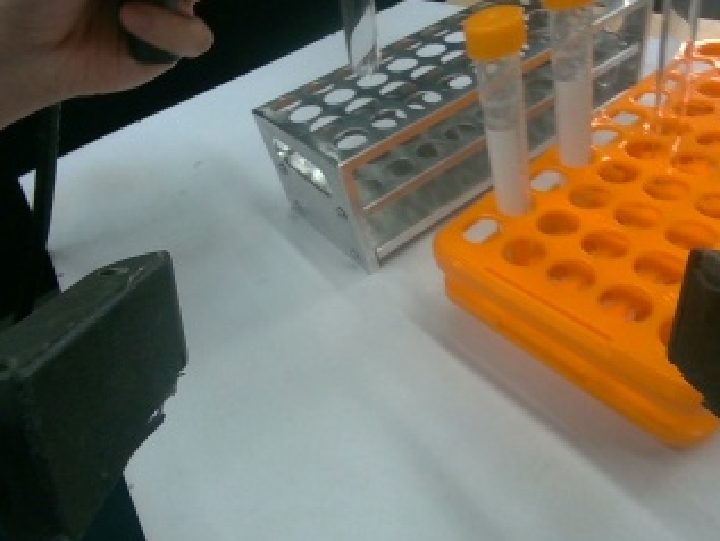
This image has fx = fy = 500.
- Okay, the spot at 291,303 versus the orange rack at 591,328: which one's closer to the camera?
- The closer one is the orange rack at 591,328.
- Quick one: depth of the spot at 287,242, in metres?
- It's about 0.323 metres away.
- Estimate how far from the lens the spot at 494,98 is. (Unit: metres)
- Around 0.181 metres.
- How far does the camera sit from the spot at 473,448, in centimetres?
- 19.4 centimetres from the camera.
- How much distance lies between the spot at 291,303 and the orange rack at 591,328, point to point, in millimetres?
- Looks like 165 millimetres.
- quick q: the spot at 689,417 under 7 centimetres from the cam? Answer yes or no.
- no
